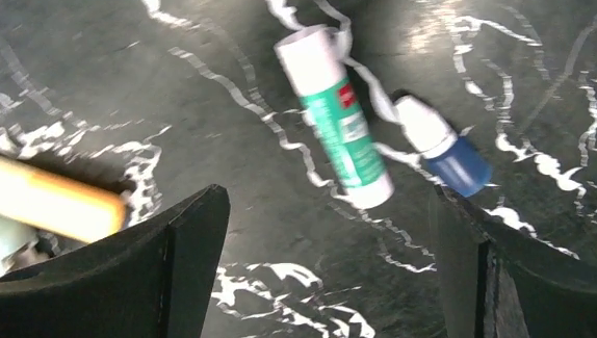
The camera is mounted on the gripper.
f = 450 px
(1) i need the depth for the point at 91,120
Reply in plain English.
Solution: Measured from the camera, the point at 91,120 is 20.9 centimetres away.
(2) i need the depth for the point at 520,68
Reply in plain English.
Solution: Measured from the camera, the point at 520,68 is 18.4 centimetres away.
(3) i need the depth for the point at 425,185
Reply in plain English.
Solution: Measured from the camera, the point at 425,185 is 21.6 centimetres away.
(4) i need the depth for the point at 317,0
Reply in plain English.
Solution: Measured from the camera, the point at 317,0 is 17.7 centimetres away.
